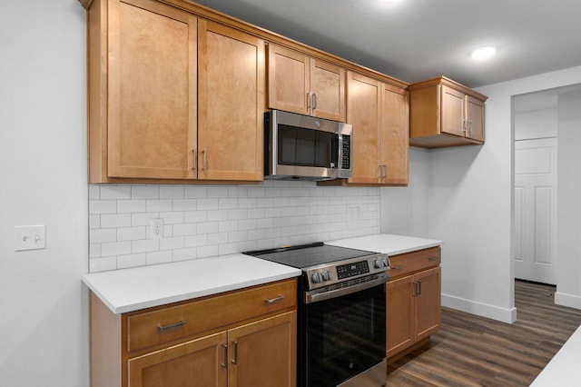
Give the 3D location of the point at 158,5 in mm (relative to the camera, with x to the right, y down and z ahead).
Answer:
(-676, -960, 1828)

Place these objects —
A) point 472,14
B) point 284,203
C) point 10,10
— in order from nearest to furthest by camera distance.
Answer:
1. point 10,10
2. point 472,14
3. point 284,203

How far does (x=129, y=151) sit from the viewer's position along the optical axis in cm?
175

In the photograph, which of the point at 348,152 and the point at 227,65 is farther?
the point at 348,152

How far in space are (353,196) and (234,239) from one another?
1.37 metres

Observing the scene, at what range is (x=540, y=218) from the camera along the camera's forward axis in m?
5.09

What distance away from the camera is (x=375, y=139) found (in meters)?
3.03

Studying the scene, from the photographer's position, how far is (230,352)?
173 centimetres

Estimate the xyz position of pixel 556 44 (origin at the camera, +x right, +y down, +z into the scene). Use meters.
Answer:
(2.04, -1.15, 2.74)

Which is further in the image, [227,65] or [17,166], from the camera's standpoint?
[227,65]

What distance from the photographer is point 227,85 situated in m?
2.08

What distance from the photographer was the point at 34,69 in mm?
1773

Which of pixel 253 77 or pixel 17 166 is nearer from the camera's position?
pixel 17 166

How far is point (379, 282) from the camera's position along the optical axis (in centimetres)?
245

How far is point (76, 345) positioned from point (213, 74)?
1.64m

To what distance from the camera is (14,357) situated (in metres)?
1.72

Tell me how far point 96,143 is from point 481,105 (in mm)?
3639

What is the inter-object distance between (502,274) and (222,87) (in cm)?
340

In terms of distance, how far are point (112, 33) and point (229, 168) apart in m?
0.88

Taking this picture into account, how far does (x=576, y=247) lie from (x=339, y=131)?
3.49 m

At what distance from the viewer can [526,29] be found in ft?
8.16

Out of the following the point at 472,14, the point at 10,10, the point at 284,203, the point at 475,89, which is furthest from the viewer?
the point at 475,89

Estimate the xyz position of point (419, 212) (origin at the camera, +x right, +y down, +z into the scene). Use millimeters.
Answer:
(1519, 218, 4191)
